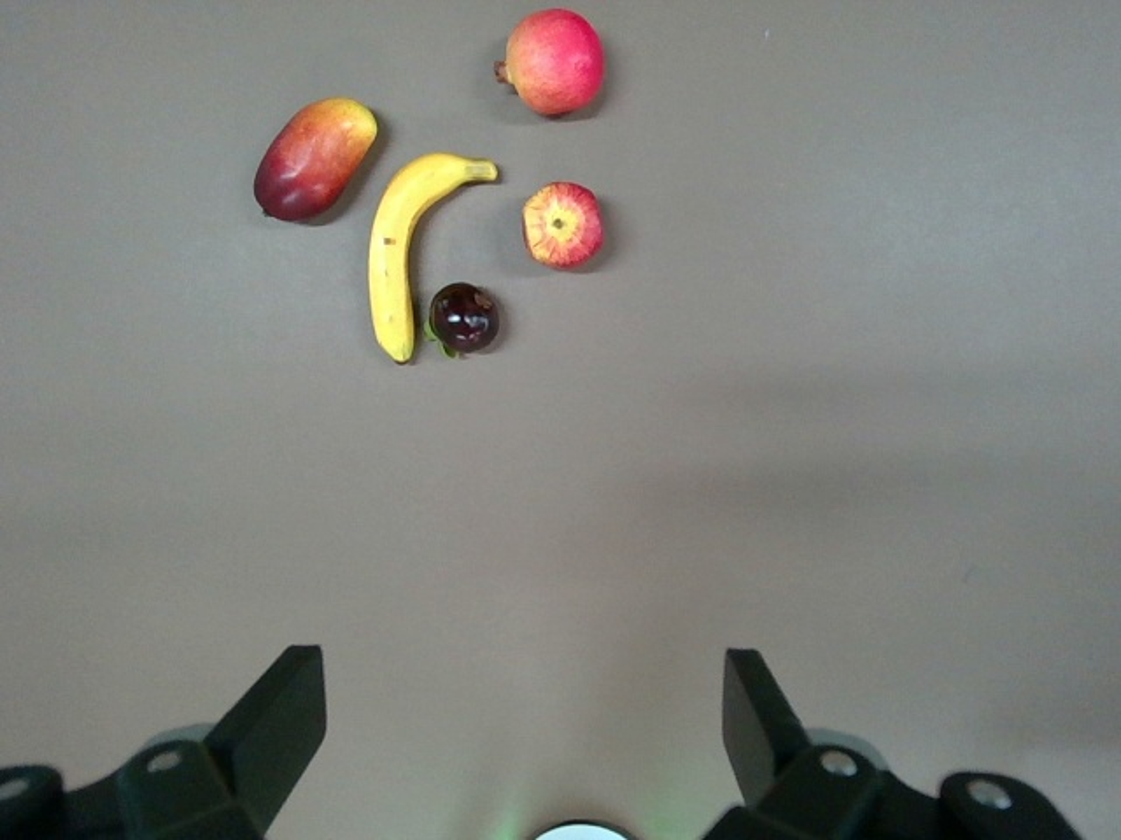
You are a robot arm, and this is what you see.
Grasp planning: width of the apple near [561, 224]? Report lengths in metres.
about 0.065m
The yellow banana near [405, 244] — depth? Report lengths in metres.
about 0.582m
